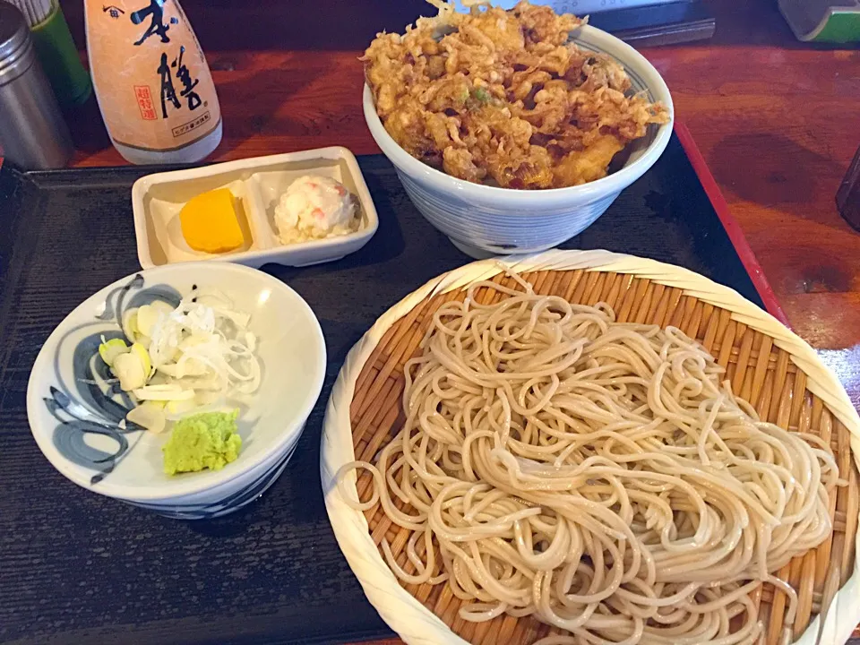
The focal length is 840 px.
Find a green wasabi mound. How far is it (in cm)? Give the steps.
Pixel: (202, 442)
Opposite edges: (164, 460), (236, 427)
Size in pixels = √((236 − 164)² + (460 − 427)²) = 79 px
True size ≈ 3.2 cm
Depth = focal length × true size ÷ size in pixels = 840 × 3.2 ÷ 79 = 34.0 cm
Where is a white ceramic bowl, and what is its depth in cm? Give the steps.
Pixel: (525, 208)
Opposite edges: (428, 219), (673, 116)
Size in pixels = √((673 − 428)² + (219 − 116)²) = 266 px
True size ≈ 12.9 cm
Depth = focal length × true size ÷ size in pixels = 840 × 12.9 ÷ 266 = 40.7 cm
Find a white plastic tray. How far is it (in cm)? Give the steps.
Pixel: (255, 209)
Opposite edges: (135, 218), (370, 198)
Size in pixels = √((370 − 135)² + (218 − 198)²) = 236 px
True size ≈ 13.4 cm
Depth = focal length × true size ÷ size in pixels = 840 × 13.4 ÷ 236 = 47.7 cm
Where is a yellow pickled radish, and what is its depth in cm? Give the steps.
Pixel: (212, 222)
Opposite edges: (201, 194), (225, 252)
Size in pixels = √((225 − 201)² + (252 − 194)²) = 63 px
True size ≈ 3.4 cm
Depth = focal length × true size ÷ size in pixels = 840 × 3.4 ÷ 63 = 45.3 cm
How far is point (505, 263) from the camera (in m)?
0.44
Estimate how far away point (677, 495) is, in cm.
37.2
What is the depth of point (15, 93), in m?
0.47
